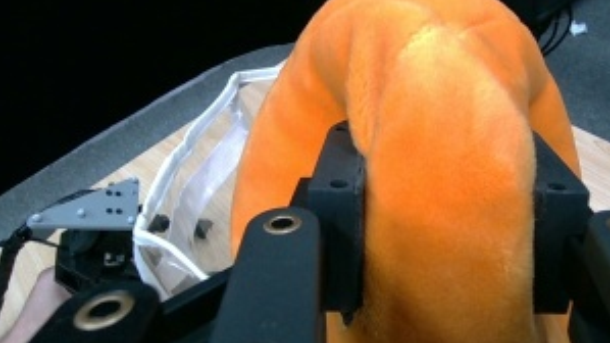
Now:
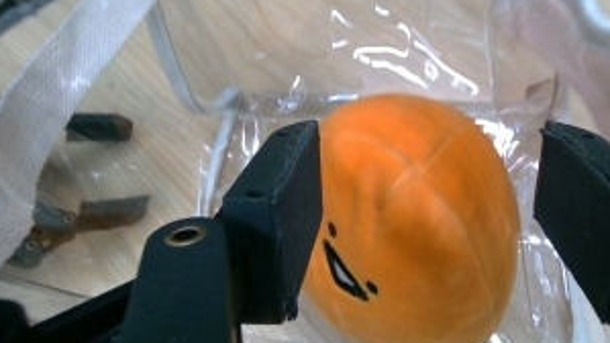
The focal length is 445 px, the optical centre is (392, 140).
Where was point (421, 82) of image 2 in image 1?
hidden
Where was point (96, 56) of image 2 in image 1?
[216, 181]
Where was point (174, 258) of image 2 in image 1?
on the gripper
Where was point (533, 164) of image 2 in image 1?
hidden
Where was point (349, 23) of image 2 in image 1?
hidden
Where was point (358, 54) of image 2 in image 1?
hidden
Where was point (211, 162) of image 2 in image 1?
hidden
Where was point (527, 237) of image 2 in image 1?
hidden
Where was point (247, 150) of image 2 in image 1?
hidden
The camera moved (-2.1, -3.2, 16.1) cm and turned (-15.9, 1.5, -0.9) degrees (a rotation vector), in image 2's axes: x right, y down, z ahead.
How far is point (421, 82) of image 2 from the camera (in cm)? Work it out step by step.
In image 1: hidden, so can't triangulate
Estimated depth ~ 33.5 cm
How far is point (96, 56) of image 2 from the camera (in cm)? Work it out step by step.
In image 1: (216, 181)
Lens distortion: small
Without the rotation = (216, 181) rotated by (15.9, -1.5, 0.9) degrees = (200, 53)
Shift in x = 200 - 96 = 104 px
Pixels from centre = 200 - 392 = -192 px
Depth = (focal length * move right - pixels from centre * move ahead) / shift = (445 * (-2.1) - (-192) * 16.1) / 104 = (-934.5 - (-3091.2)) / 104 = 2156.7 / 104 = 20.7 cm
